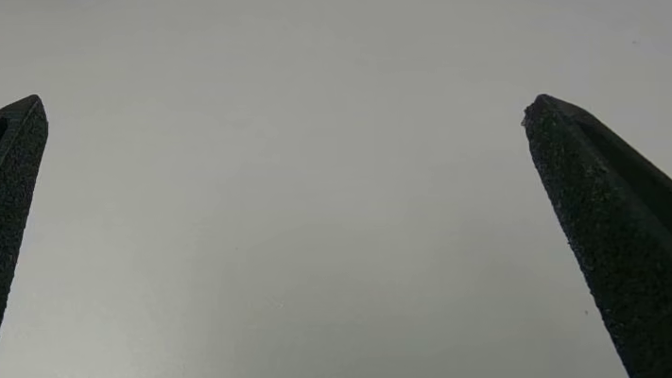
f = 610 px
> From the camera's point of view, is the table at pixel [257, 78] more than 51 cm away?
Nope.
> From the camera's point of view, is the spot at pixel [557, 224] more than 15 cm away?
Yep.
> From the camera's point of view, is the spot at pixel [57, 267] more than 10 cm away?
Yep.
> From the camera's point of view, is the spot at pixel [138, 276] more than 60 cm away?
Nope.
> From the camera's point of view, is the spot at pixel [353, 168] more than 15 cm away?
Yep.
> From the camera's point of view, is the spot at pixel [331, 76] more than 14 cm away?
Yep.
